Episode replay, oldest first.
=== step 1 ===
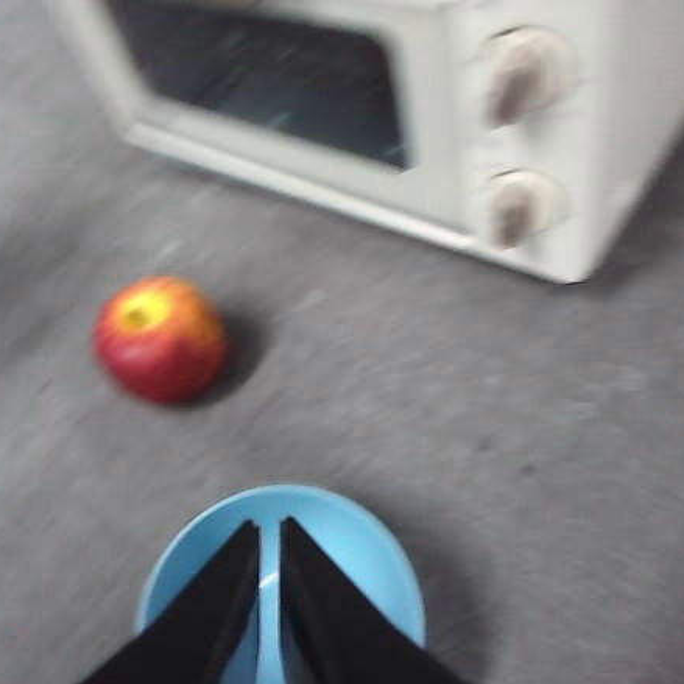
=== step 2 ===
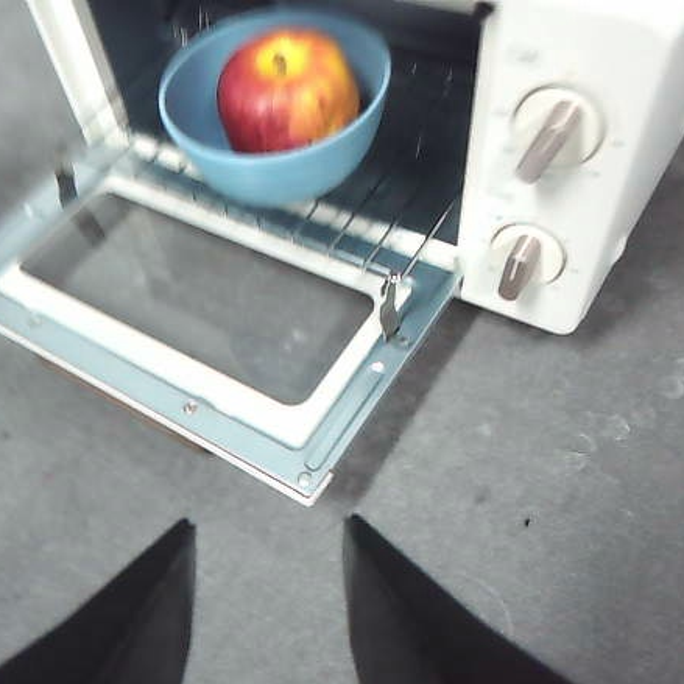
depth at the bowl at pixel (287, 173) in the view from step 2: 348 millimeters
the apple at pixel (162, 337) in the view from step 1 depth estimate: 390 millimeters
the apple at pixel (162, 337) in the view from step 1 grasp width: 70 millimeters
